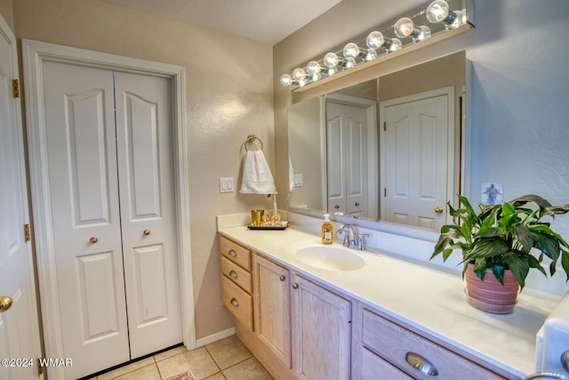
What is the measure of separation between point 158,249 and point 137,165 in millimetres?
597

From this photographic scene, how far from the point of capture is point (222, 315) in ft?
7.39

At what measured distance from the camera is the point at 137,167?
6.36ft

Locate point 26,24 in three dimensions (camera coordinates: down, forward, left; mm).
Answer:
(-878, 1561, 1372)

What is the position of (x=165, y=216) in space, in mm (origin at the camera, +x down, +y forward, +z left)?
(187, 2059, 832)

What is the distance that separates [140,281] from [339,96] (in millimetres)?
1801

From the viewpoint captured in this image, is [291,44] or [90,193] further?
[291,44]

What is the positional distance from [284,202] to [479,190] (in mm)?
1440

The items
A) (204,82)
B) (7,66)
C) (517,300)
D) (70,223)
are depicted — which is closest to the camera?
(517,300)

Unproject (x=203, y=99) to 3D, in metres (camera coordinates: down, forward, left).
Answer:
(-0.65, 2.10, 0.58)

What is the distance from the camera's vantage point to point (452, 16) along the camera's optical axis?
47.9 inches

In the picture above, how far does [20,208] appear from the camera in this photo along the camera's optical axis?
1461 millimetres

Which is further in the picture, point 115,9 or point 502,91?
point 115,9

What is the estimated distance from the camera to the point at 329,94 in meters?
1.92

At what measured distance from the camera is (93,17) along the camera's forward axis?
173 cm

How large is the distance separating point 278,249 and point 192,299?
2.99 feet

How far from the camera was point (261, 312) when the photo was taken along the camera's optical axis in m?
1.71

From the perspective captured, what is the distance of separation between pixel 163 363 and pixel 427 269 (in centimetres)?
179

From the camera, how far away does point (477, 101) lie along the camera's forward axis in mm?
1195

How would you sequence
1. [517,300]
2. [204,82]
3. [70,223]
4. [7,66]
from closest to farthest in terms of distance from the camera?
[517,300] → [7,66] → [70,223] → [204,82]

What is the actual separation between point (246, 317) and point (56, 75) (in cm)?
182

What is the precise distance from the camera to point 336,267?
5.49 ft

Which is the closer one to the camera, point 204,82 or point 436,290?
point 436,290
